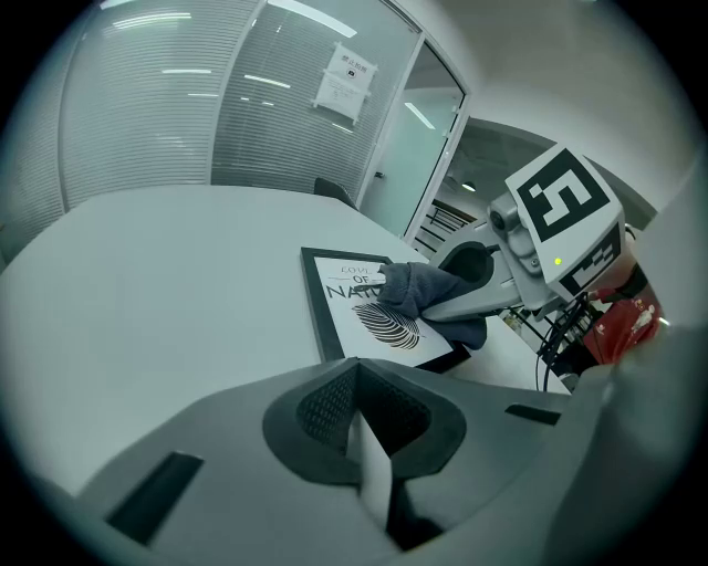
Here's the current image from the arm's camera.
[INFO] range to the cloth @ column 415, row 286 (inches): 5.8
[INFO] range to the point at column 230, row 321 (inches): 4.5
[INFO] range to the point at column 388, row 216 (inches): 85.0
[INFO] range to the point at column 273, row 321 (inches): 5.1
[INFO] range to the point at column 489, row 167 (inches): 101.0
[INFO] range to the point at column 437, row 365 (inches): 5.4
